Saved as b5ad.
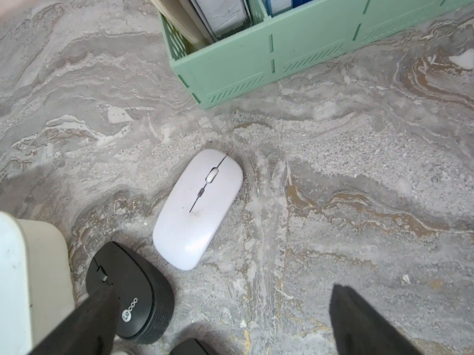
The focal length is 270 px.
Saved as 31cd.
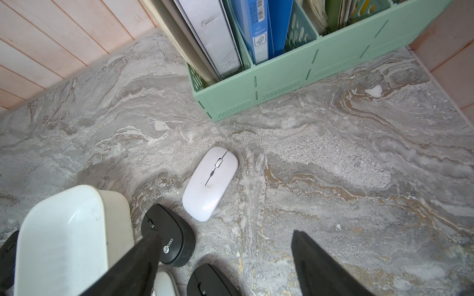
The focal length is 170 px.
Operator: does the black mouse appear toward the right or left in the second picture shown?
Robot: left
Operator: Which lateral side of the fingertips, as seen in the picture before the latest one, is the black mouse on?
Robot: left
